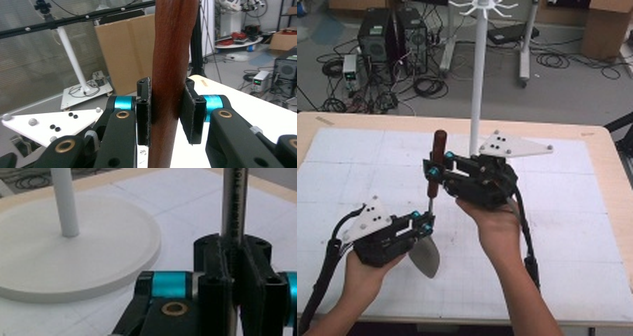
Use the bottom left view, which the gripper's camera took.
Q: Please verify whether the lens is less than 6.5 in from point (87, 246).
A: No
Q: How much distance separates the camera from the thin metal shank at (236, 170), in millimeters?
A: 91 mm
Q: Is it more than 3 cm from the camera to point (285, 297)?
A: Yes
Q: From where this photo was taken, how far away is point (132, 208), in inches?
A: 17.3 in
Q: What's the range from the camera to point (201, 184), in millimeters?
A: 548 mm
